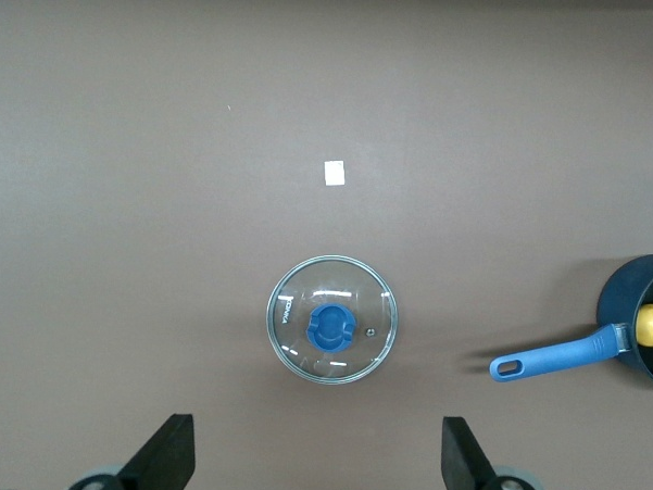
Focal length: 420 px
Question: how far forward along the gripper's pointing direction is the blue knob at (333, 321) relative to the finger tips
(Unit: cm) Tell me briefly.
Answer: Roughly 37.6cm ahead of the tips.

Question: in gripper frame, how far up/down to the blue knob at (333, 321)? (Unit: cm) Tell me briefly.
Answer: Shift 4.2cm down.

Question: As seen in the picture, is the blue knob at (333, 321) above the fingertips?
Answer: Yes.

